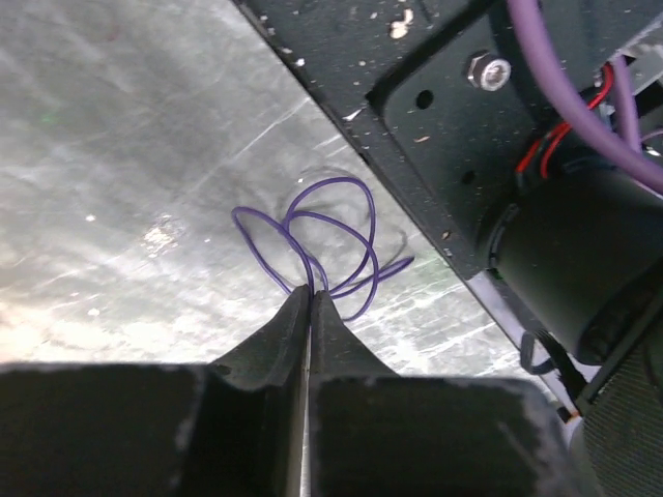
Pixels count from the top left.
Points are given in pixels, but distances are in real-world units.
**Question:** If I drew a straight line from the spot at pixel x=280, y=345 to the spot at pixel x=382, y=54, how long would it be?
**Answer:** 9.5 cm.

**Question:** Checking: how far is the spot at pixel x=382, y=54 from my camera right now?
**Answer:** 12.7 cm.

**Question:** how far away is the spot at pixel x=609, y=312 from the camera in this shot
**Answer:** 13.3 cm.

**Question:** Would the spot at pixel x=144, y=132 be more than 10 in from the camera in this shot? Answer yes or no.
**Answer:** No.

